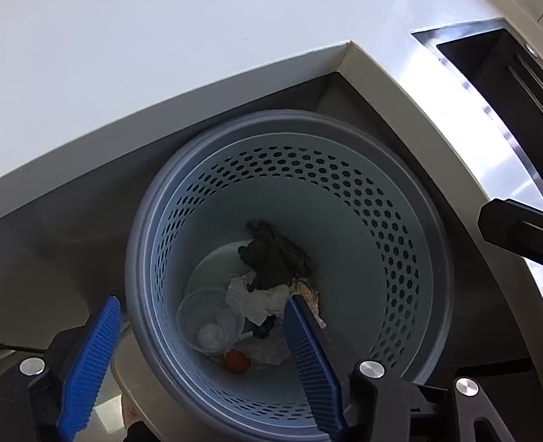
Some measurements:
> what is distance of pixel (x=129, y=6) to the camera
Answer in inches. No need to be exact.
8
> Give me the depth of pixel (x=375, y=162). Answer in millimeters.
307
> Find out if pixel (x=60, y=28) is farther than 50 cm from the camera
no
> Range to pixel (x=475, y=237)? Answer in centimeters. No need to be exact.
25
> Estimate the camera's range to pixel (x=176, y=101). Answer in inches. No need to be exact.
8
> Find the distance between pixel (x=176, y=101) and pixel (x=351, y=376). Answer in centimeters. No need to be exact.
18
